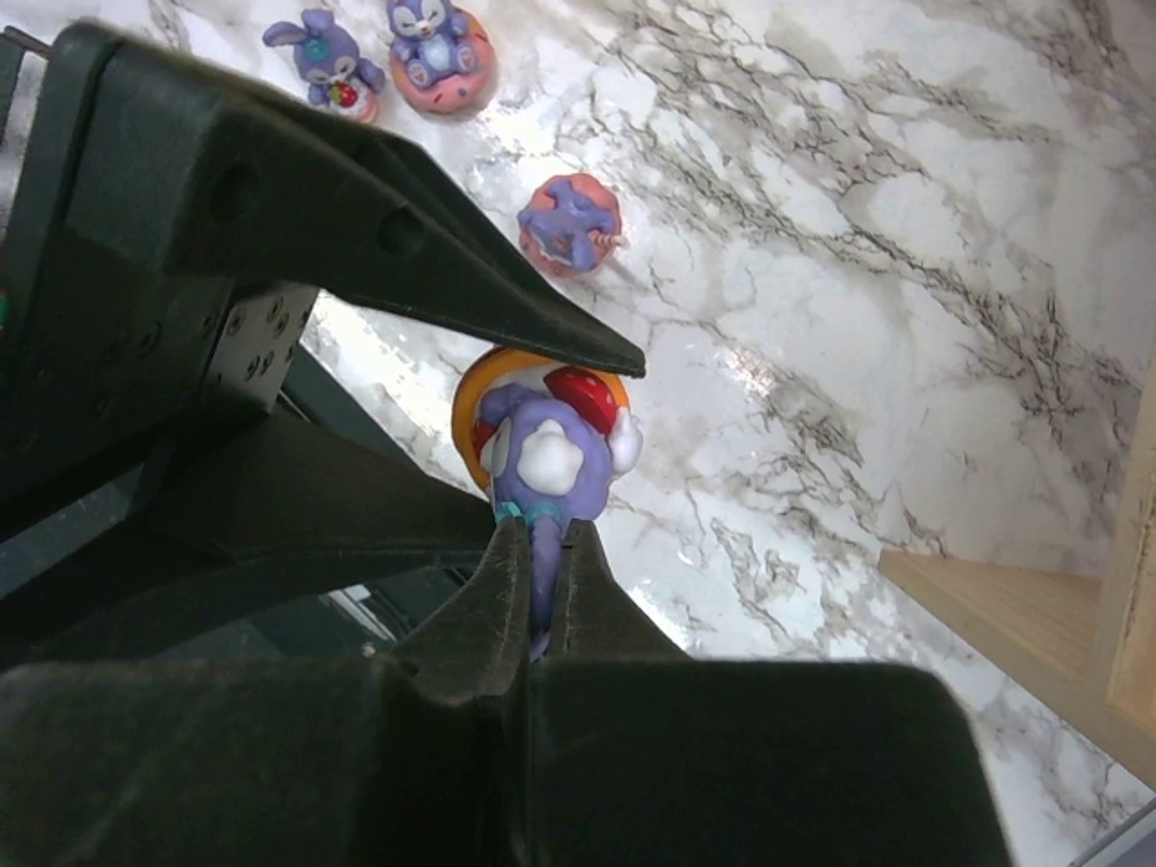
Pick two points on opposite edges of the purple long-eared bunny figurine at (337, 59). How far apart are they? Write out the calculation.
Real span ≈ 3.5 cm
Endpoints: (309, 85), (354, 44)
Span in the image = √((354 − 309)² + (85 − 44)²) = 61 px
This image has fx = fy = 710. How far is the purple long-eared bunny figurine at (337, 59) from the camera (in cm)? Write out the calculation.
Distance from the camera = focal length × real span / span in the image = 710 × 3.5 / 61 = 40.7 cm
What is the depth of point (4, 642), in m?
0.100
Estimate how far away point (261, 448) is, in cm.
17.3
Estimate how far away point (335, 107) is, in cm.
42.7
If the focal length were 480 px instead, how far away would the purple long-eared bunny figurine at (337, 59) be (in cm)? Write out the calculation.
Distance from the camera = focal length × real span / span in the image = 480 × 3.5 / 61 = 27.5 cm
